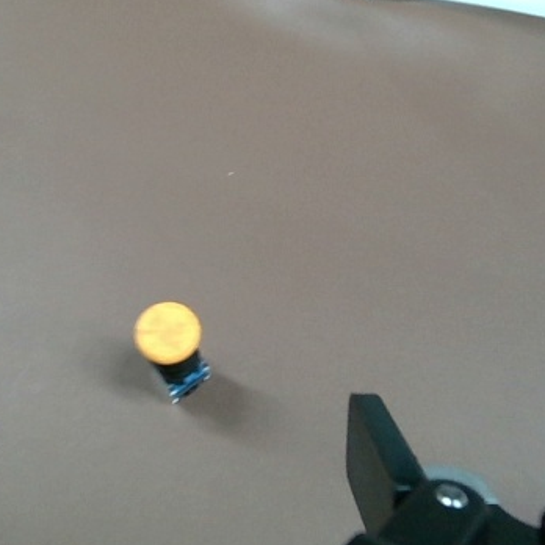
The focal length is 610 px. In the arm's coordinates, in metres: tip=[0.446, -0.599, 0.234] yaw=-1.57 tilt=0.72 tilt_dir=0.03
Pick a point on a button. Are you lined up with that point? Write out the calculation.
Button: pixel (169, 340)
Spot straight below the gripper: (205, 541)
Error right in the image ~ -0.016 m
Error up in the image ~ 0.091 m
Image right, in the arm's axes = (cos(yaw), sin(yaw)) = (cos(-1.57), sin(-1.57)) = (0.001, -1.000)
Image up, in the arm's axes = (-sin(yaw), cos(yaw)) = (1.000, 0.001)
Move = error right * image right + error up * image up = -0.016 * (0.001, -1.000) + 0.091 * (1.000, 0.001) = (0.091, 0.016) m
Target = tip + move = (0.446, -0.599) + (0.091, 0.016) = (0.537, -0.583) m
Distance to move = sqrt(0.091**2 + 0.016**2) = 0.092 m
Lined up (within 0.02 m)? 0.092 >= 0.02, so no
